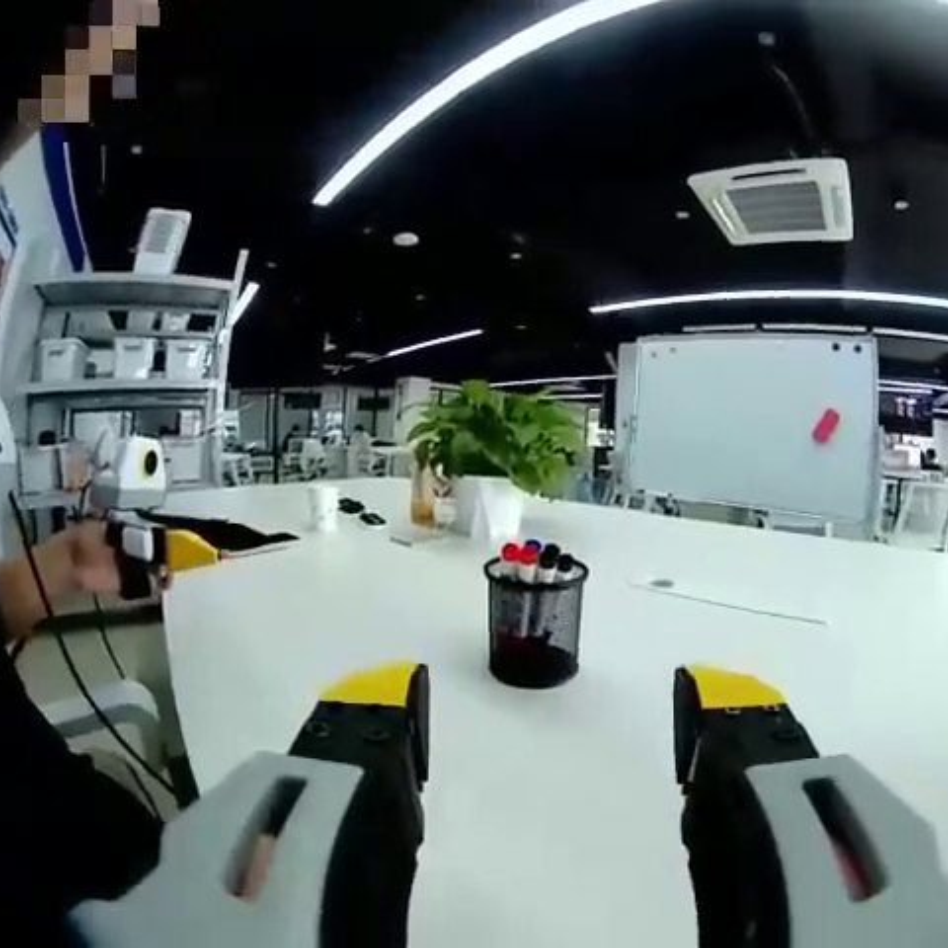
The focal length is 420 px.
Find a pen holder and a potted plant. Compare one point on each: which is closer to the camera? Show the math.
Pen holder: at (534, 617), depth ≈ 31.8 cm
Potted plant: at (502, 445), depth ≈ 78.7 cm
Depths: 31.8 < 78.7
Closer to the camera: pen holder
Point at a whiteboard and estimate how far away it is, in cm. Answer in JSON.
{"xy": [727, 405], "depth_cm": 129.3}
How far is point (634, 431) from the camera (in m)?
1.525
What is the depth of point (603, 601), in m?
0.532
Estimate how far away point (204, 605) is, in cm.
38.9
